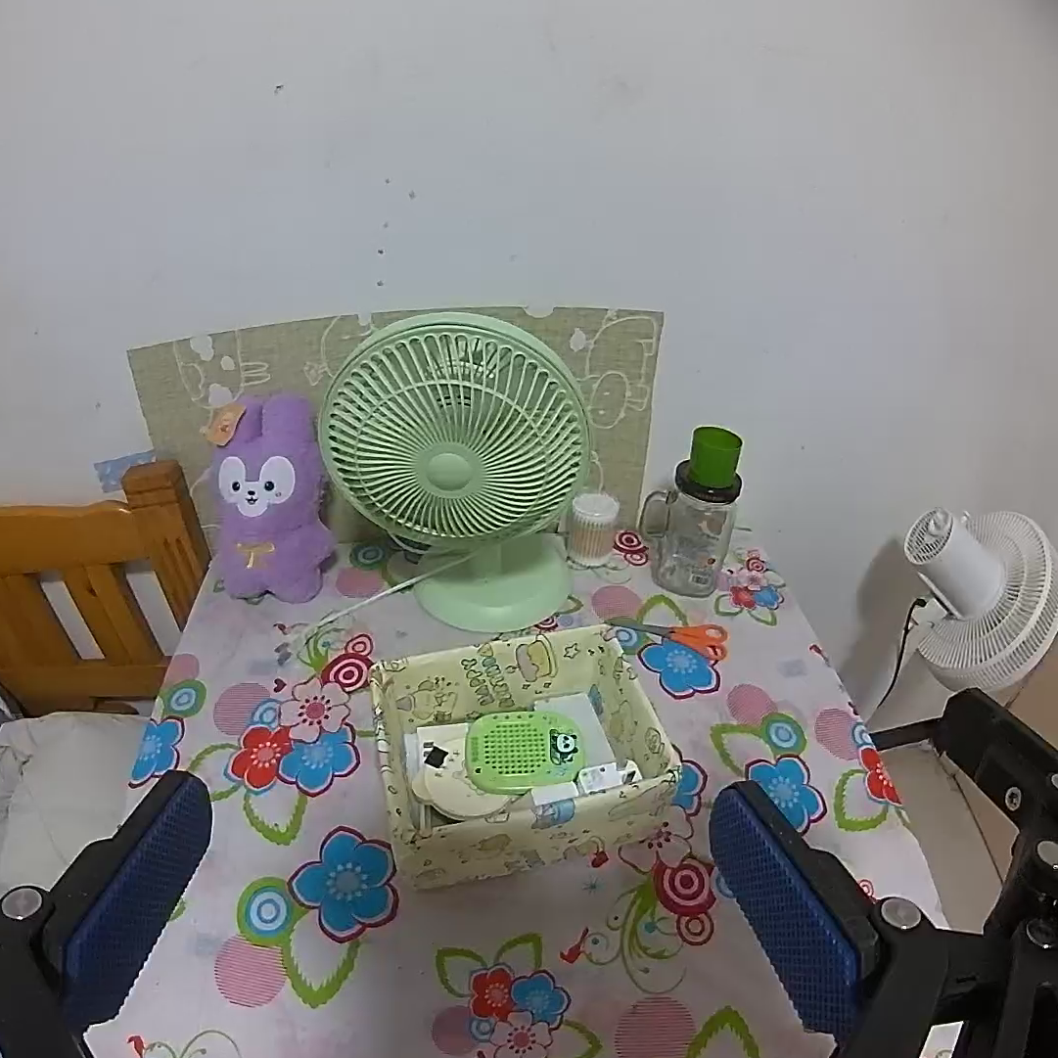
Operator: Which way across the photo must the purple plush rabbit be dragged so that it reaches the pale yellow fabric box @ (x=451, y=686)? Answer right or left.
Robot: right
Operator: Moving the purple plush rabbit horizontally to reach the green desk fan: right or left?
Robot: right
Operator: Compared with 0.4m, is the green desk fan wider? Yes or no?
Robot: no
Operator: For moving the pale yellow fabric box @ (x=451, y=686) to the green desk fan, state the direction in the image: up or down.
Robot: up
